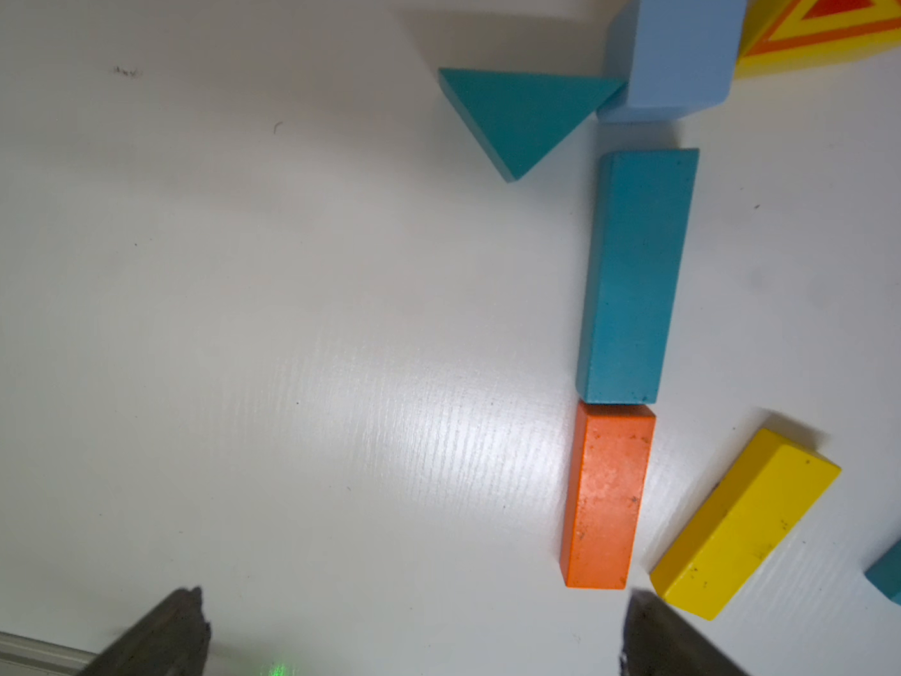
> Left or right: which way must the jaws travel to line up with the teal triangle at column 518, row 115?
right
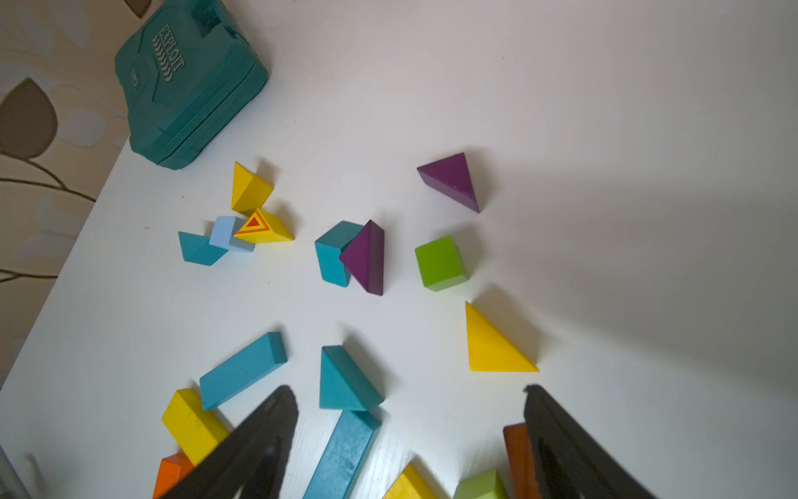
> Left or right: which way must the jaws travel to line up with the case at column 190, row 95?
left
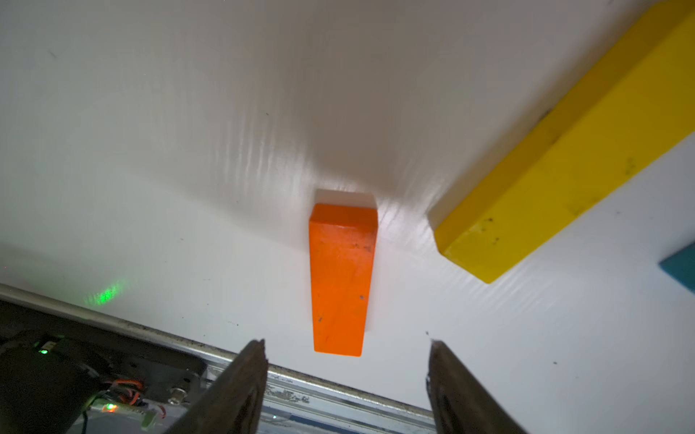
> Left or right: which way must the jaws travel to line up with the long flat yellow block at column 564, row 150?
right
